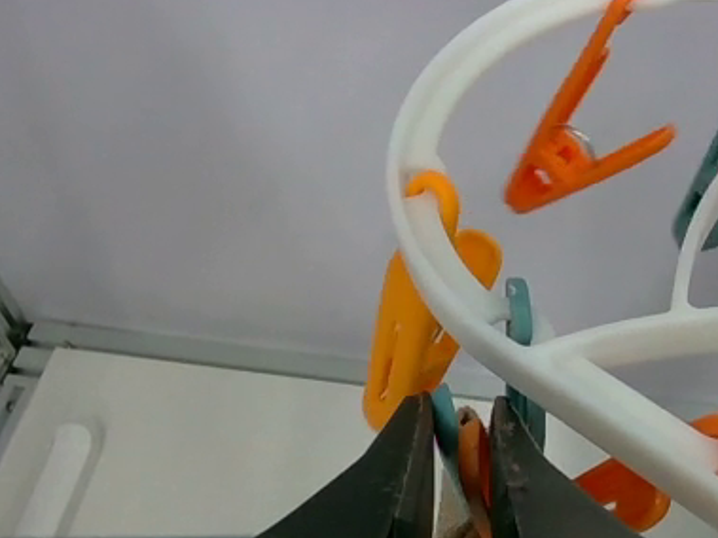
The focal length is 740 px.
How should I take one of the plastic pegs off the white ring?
Squeeze its two handles together so the jaws open, then lift it away without pulling on the ring.
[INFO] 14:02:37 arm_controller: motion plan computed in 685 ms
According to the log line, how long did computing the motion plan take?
Computing the motion plan took 685 ms.
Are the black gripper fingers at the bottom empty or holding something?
Holding something
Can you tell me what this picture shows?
Orange and teal plastic pegs hang around a curved white plastic frame, with black gripper fingers reaching in from below against a pale background.
